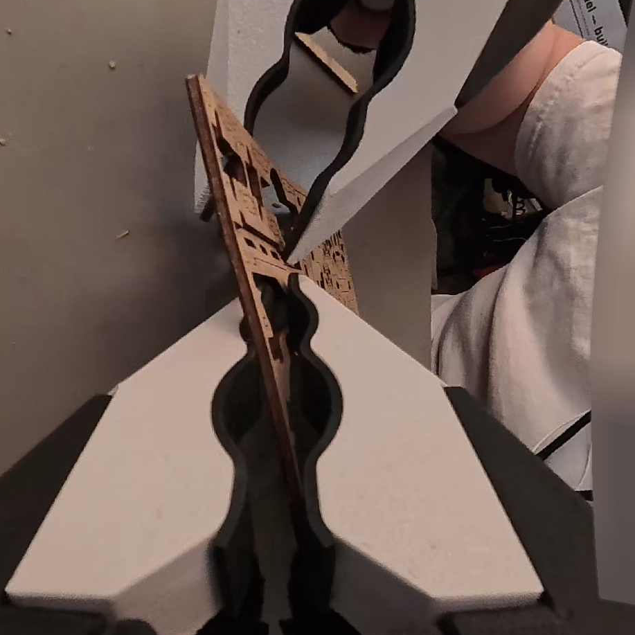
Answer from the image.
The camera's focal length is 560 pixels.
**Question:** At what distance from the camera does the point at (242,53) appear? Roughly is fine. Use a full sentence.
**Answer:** Seen from the camera, the point at (242,53) lies at a depth of 15 cm.

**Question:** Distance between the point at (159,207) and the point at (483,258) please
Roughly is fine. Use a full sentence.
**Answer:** The point at (159,207) and the point at (483,258) sit about 219 cm from each other.

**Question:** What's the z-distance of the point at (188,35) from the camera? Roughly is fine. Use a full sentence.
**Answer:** The point at (188,35) appears at a camera distance of 22 cm.

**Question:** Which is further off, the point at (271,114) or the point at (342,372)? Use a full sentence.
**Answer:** Of the point at (271,114) and the point at (342,372), the one farther from the camera is the point at (271,114).

